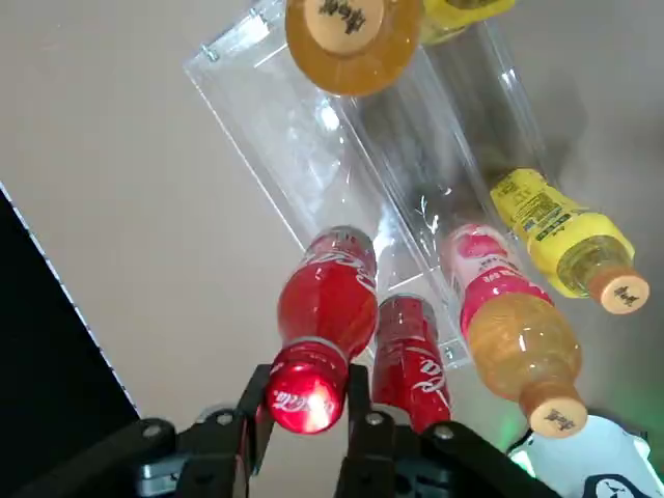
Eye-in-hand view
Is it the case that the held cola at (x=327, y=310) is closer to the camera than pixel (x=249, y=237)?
yes

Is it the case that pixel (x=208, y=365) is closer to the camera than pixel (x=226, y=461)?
no

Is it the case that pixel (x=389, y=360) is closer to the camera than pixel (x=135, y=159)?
yes

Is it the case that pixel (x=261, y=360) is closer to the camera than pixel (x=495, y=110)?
no

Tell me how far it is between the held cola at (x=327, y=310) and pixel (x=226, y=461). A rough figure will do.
roughly 88 mm

